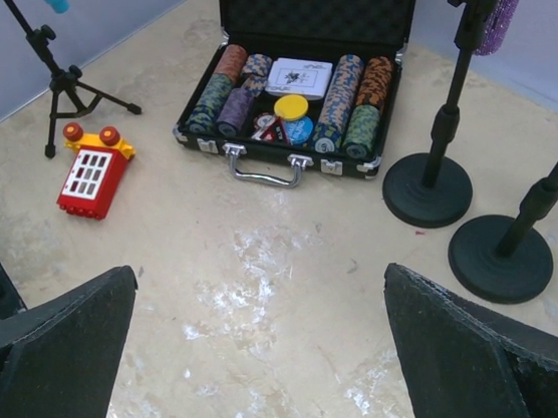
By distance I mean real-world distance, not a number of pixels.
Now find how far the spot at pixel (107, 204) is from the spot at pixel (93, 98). Approx. 19.3 cm
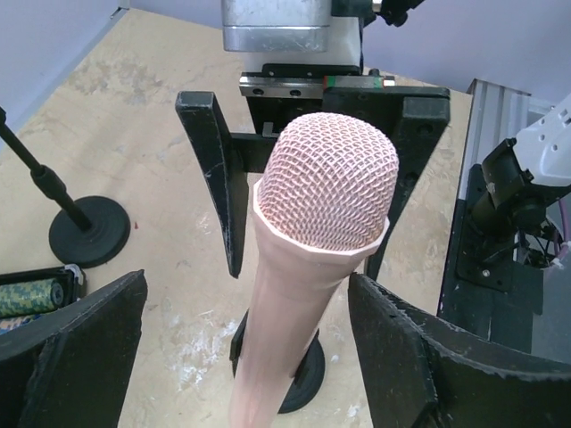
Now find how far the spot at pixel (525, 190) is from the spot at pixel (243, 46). Approx. 39.8 cm
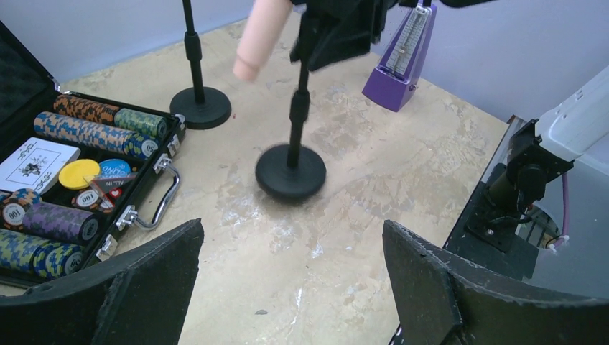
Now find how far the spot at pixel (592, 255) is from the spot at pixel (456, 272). Approx. 60.1 cm
